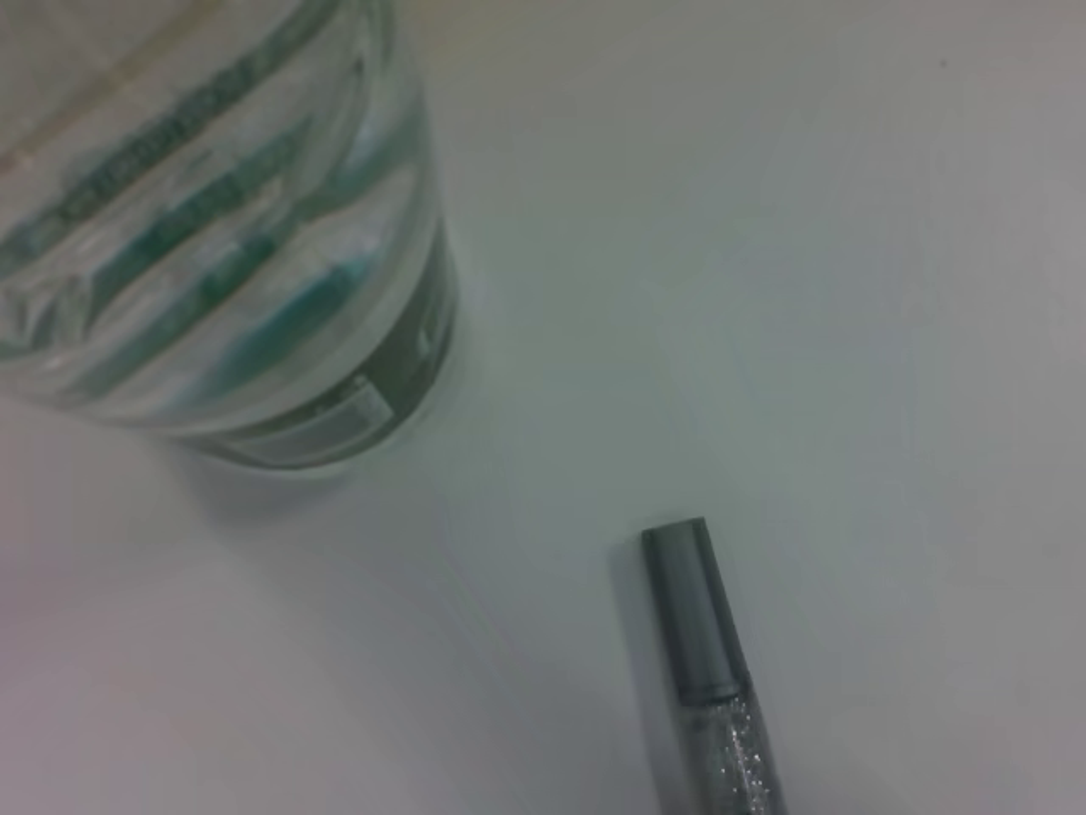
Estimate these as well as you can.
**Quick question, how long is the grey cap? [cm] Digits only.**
3.3

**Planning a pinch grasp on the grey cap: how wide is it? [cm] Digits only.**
1.3

